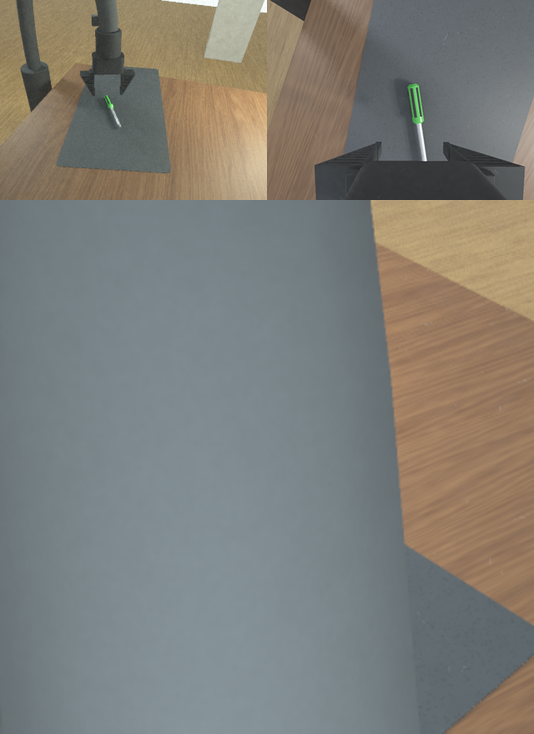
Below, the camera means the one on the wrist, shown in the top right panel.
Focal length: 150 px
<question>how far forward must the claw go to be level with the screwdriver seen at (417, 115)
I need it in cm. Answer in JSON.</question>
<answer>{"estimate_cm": 4.8}</answer>
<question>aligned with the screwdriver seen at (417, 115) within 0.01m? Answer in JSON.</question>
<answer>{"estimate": false}</answer>
